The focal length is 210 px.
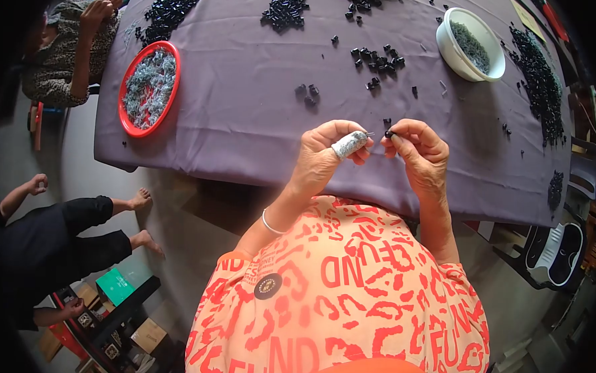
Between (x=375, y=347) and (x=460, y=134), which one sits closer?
(x=375, y=347)

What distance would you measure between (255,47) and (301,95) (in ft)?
0.464

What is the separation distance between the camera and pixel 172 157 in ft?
1.281

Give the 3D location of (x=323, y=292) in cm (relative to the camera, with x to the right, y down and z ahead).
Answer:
(2.5, 10.4, 18.2)

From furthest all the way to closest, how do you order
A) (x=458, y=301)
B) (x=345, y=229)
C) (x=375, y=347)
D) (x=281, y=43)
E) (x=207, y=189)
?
(x=207, y=189)
(x=281, y=43)
(x=345, y=229)
(x=458, y=301)
(x=375, y=347)

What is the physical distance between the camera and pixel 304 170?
0.864 feet

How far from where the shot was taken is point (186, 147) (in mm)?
383

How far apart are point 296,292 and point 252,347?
0.073 meters

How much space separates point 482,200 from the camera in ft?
1.065

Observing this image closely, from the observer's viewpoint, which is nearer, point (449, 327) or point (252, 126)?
point (449, 327)

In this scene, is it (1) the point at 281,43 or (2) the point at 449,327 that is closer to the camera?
(2) the point at 449,327

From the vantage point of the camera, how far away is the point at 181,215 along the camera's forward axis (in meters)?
1.004

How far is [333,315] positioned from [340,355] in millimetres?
40

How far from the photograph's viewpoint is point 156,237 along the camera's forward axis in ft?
3.481

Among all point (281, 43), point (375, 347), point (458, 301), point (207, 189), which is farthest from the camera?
point (207, 189)

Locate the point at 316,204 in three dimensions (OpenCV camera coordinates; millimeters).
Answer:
(29, 29, 320)

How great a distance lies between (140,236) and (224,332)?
1.245 metres

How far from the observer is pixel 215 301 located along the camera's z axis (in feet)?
0.690

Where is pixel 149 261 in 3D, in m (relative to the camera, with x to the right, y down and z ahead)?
(-1.111, 0.545, 1.151)

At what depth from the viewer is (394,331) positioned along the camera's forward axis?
0.130 meters

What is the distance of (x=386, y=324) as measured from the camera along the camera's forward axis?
0.453 ft

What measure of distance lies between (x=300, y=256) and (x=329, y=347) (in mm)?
109

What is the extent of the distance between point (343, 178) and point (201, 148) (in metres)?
0.285
